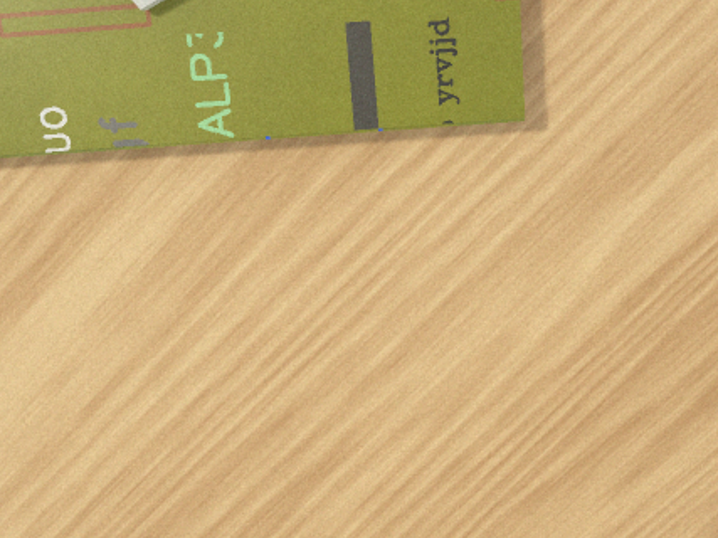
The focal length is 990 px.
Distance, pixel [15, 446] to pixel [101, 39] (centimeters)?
approx. 15.1 cm
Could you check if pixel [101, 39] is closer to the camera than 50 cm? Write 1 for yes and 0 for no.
1
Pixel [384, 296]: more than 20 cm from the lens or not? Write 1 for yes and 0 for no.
1
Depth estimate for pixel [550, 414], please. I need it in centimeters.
approx. 35.0 cm
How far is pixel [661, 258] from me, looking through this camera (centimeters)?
approx. 33.6 cm
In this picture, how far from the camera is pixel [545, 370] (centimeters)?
approx. 34.7 cm
